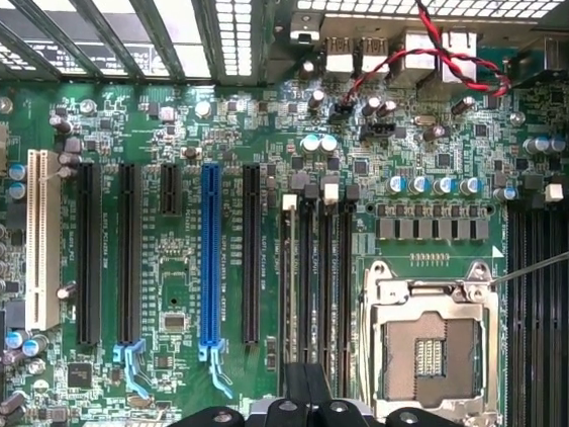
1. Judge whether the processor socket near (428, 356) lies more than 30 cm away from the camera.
no
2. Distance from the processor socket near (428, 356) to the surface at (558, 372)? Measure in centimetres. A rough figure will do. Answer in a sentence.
The 3D distance between the surface at (558, 372) and the processor socket near (428, 356) comes to 7 cm.
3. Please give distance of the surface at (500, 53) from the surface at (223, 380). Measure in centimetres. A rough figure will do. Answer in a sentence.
Going straight from the surface at (500, 53) to the surface at (223, 380) covers 23 cm.
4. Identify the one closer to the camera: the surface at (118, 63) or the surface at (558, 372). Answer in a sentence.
Between the surface at (118, 63) and the surface at (558, 372), the one more in the foreground is the surface at (118, 63).
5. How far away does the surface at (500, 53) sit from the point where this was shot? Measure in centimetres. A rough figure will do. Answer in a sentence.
The estimated depth of the surface at (500, 53) from the camera is 21 cm.
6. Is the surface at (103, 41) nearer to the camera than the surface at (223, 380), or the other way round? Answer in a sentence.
Between the surface at (103, 41) and the surface at (223, 380), the nearer to the camera turns out to be the surface at (103, 41).
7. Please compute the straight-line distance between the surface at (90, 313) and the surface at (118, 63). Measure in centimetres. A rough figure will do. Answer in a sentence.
Going straight from the surface at (90, 313) to the surface at (118, 63) covers 12 cm.
